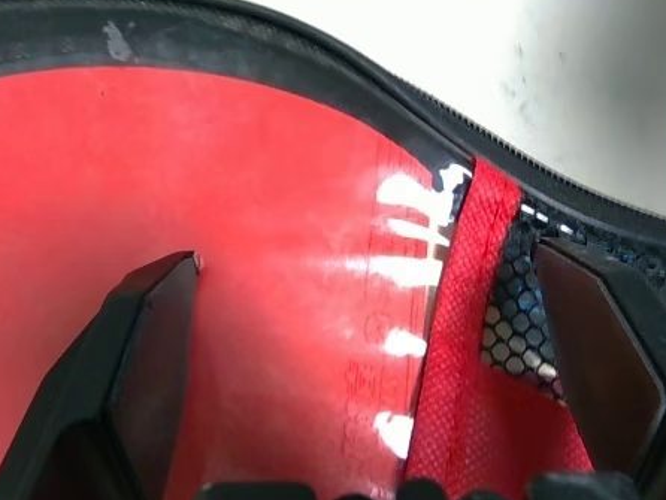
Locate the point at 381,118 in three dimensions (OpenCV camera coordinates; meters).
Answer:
(0.012, -0.032, 0.145)

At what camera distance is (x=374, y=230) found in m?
0.14

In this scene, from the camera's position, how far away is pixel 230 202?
13.8 centimetres

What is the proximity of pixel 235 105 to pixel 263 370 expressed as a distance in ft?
0.21

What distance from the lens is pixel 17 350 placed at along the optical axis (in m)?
0.12

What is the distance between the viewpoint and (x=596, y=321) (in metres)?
0.10

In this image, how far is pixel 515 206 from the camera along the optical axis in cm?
13.9

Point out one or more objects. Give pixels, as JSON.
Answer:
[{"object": "mesh pocket", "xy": [524, 320]}]

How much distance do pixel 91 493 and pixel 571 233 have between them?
0.11 meters

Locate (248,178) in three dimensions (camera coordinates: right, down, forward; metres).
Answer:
(-0.020, -0.017, 0.141)

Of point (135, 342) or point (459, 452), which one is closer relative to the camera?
point (135, 342)

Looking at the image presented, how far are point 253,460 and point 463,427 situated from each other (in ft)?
0.15

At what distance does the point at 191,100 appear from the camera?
0.472ft

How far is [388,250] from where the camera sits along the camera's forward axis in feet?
0.46

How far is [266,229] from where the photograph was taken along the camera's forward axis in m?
0.14

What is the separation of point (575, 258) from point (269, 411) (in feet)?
0.22
